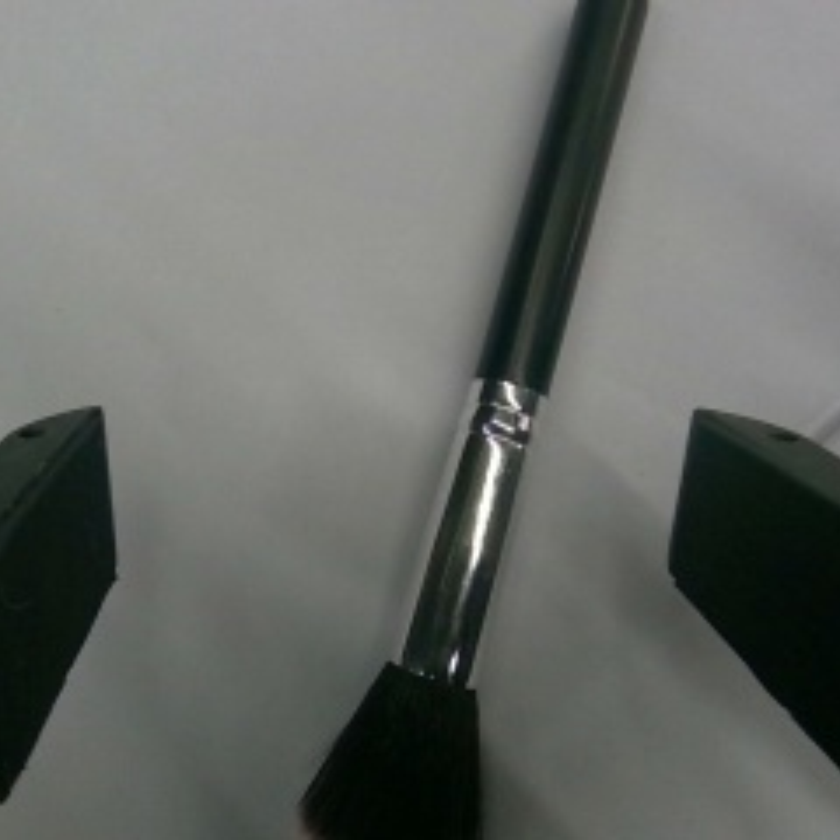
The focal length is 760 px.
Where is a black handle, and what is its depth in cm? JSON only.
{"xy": [537, 295], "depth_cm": 12.4}
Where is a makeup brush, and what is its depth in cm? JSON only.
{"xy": [397, 785], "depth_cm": 11.1}
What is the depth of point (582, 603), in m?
0.12
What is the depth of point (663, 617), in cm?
12.1
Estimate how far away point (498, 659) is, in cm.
12.3
